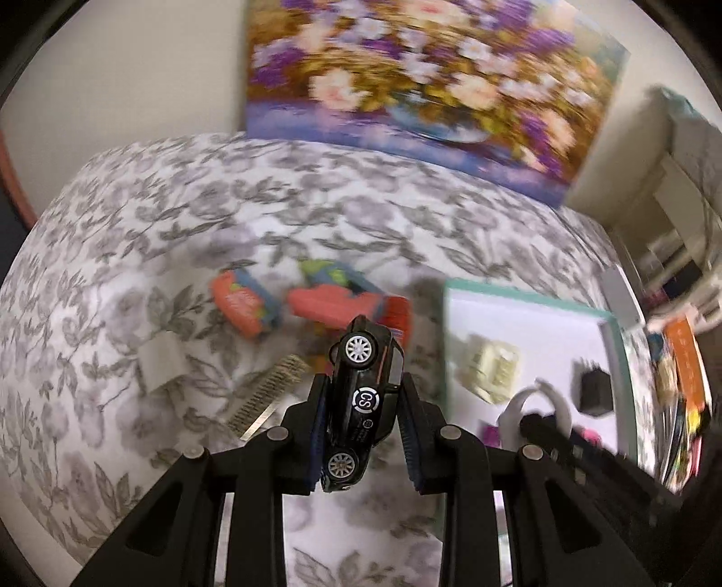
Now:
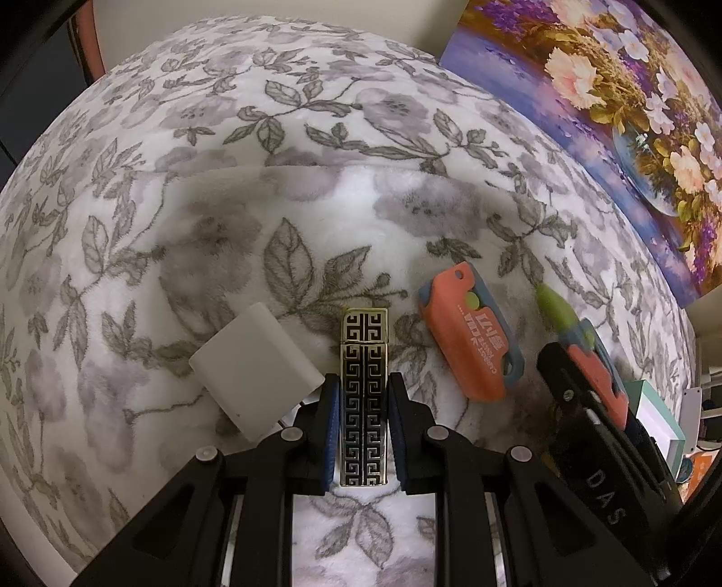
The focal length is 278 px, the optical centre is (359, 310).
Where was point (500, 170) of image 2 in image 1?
[278, 200]
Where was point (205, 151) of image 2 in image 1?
[113, 266]
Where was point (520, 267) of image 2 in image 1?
[287, 255]
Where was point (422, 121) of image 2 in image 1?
[223, 195]
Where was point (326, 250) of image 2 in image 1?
[172, 294]
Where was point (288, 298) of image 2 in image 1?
[159, 322]
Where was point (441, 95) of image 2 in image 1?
[241, 166]
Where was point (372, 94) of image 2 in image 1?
[195, 191]
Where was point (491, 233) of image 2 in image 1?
[263, 245]
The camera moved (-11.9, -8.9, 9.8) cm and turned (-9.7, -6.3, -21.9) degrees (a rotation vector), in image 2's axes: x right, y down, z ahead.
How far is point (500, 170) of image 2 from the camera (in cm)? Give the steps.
In image 1: (278, 200)
Lens distortion: too large to triangulate
Estimated depth ≈ 19.0 cm
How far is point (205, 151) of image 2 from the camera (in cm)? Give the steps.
In image 1: (113, 266)
Lens distortion: too large to triangulate
Estimated depth ≈ 14.8 cm
